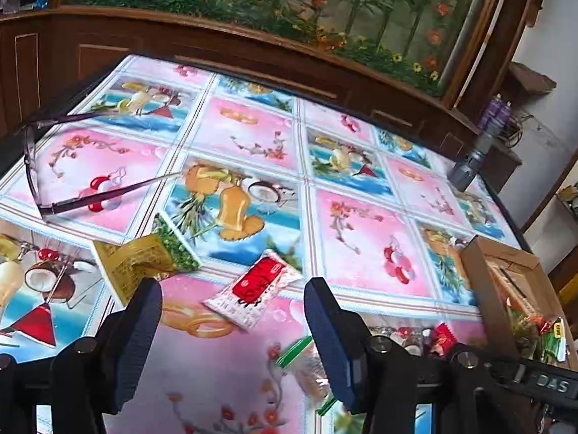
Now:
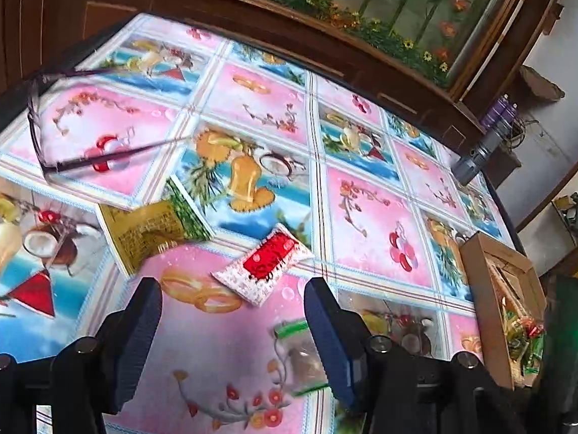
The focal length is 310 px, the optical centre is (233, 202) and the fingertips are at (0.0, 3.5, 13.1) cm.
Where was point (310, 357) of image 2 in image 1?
[306, 377]
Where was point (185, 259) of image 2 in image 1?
[177, 288]
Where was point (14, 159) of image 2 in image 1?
[14, 202]
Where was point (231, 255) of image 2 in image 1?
[221, 282]
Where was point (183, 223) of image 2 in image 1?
[171, 254]
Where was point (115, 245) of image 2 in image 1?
[109, 278]
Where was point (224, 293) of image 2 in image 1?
[215, 319]
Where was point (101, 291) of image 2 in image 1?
[98, 321]
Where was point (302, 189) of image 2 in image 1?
[291, 213]
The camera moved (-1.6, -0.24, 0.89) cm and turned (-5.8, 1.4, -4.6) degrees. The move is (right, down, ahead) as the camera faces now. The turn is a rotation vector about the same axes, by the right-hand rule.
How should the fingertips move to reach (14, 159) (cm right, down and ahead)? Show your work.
Same point in image 1: (14, 202)
Lens distortion: too large to triangulate
Estimated depth ≈ 20.5 cm
Right of the camera ≈ -17.8 cm
Down from the camera ≈ -3.5 cm
Offset = (right, down, depth) - fingertips = (-17.8, -3.5, 20.5) - (0.0, 3.5, 13.1) = (-17.8, -7.0, 7.4) cm
Would the fingertips close on that exact spot? no
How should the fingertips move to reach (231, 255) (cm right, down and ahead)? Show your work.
Same point in image 1: (221, 282)
Lens distortion: small
With the camera's turn undone = (221, 282) rotated by (5.8, -1.4, 4.6) degrees = (209, 248)
Disparity in x = 209 - 231 = -22 px
Pixels from centre = 209 - 233 = -24 px
Depth = (focal length × move right - pixels from centre × move ahead) / disparity = (310 × (-1.6) - (-24) × 0.89) / (-22) = (-496 - (-21.36)) / (-22) = -474.64 / (-22) = 21.6 cm
Right of the camera = (x - centre x) × depth / focal length = (231 - 233) × 21.6 / 310 = -0.1 cm
Down from the camera = (y - centre y) × depth / focal length = (255 - 202) × 21.6 / 310 = 3.7 cm
Offset = (right, down, depth) - fingertips = (-0.1, 3.7, 21.6) - (0.0, 3.5, 13.1) = (-0.1, 0.2, 8.5) cm
Would the fingertips close on that exact spot? no
